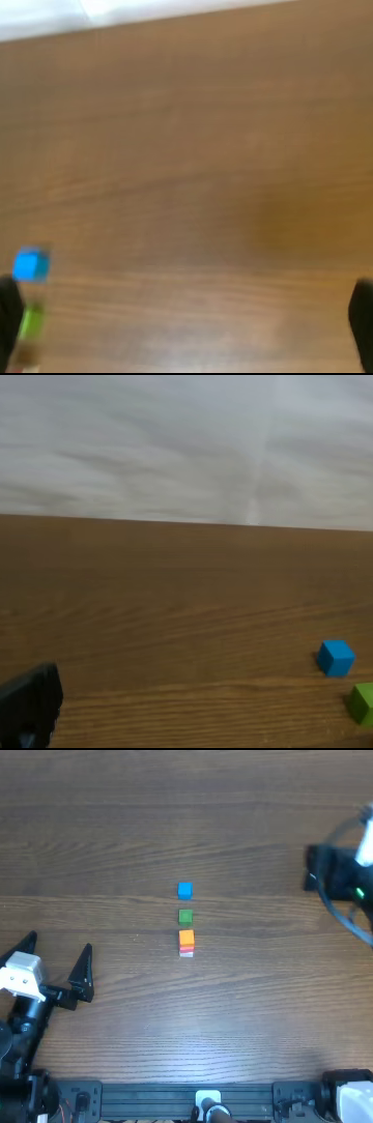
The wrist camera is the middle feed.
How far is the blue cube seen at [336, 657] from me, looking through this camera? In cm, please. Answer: 34.6 cm
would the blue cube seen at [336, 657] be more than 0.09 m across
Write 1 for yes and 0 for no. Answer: 0
